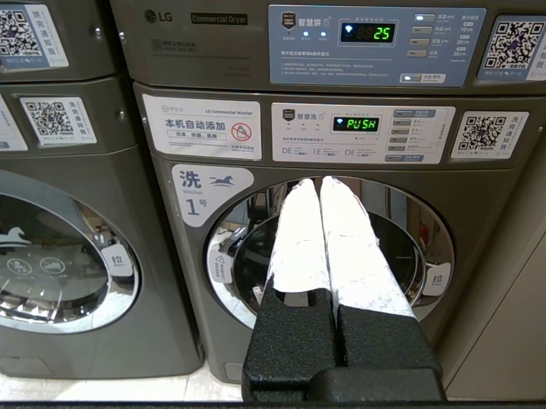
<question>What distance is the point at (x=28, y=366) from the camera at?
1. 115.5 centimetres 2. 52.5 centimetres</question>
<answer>1</answer>
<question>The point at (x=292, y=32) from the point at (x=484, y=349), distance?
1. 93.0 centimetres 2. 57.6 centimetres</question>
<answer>1</answer>
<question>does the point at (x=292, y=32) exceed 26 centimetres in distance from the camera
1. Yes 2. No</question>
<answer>1</answer>
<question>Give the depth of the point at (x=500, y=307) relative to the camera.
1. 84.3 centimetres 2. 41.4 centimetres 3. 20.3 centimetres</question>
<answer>1</answer>
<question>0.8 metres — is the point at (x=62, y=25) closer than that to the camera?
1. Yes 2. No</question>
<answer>1</answer>
